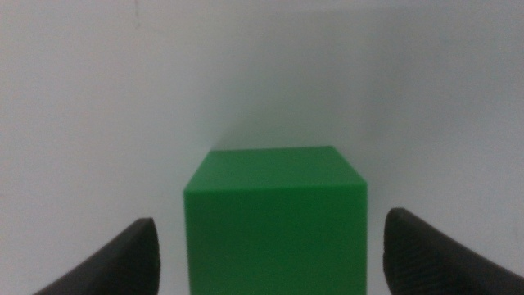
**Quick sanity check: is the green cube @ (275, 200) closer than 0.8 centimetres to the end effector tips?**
no

